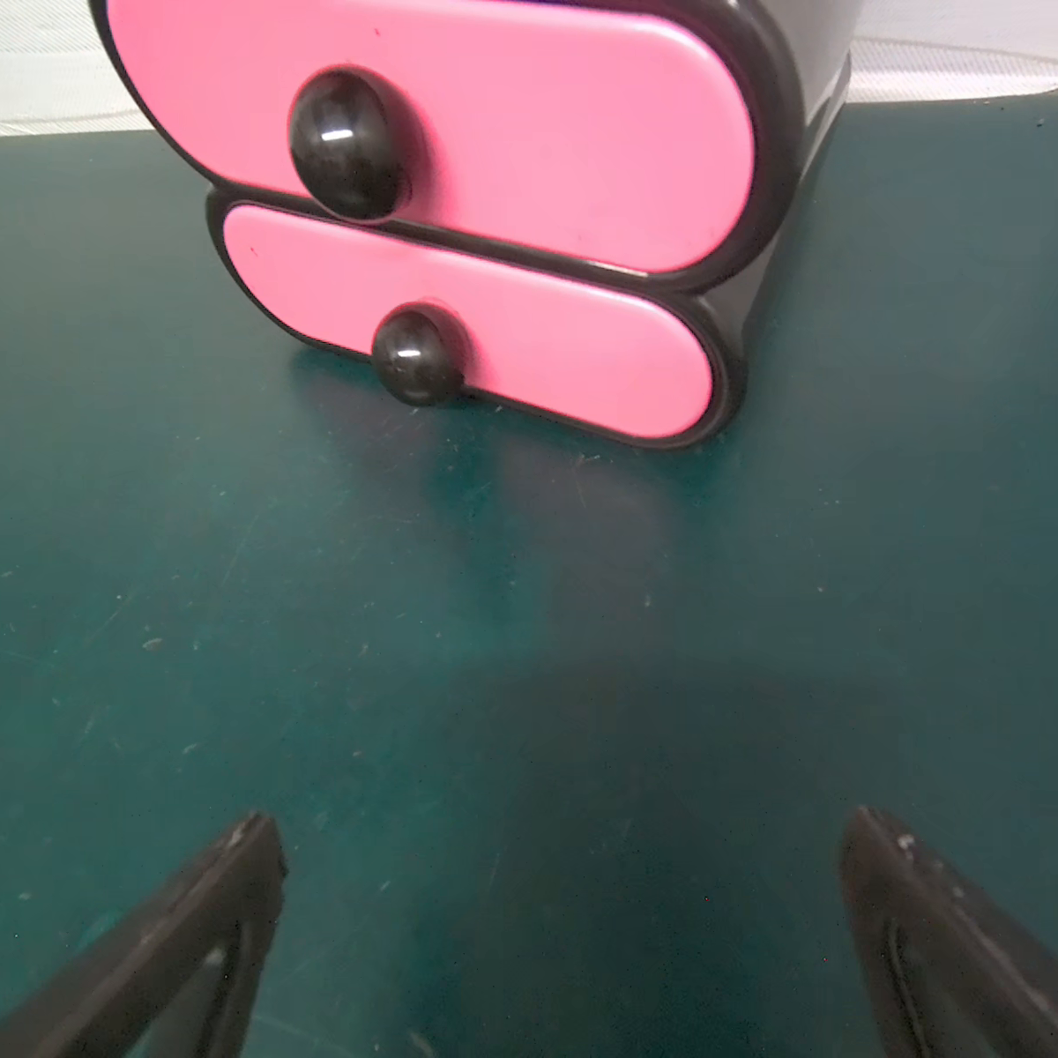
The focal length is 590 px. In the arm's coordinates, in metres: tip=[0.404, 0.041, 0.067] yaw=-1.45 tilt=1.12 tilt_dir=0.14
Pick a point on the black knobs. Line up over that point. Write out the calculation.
Black knobs: pixel (419, 355)
Going straight down, the gripper lands at: (558, 902)
Error right in the picture: about -0.042 m
Error up in the picture: about 0.130 m
Picture right, in the arm's axes = (cos(yaw), sin(yaw)) = (cos(-1.45), sin(-1.45)) = (0.121, -0.993)
Picture up, in the arm's axes = (-sin(yaw), cos(yaw)) = (0.993, 0.121)
Move = error right * picture right + error up * picture up = -0.042 * (0.121, -0.993) + 0.130 * (0.993, 0.121) = (0.124, 0.057) m
Target = tip + move = (0.404, 0.041) + (0.124, 0.057) = (0.528, 0.098) m
Distance to move = sqrt(0.124^2 + 0.057^2) = 0.136 m
Lined up before the move (within 0.02 m)? 0.136 >= 0.02, so no
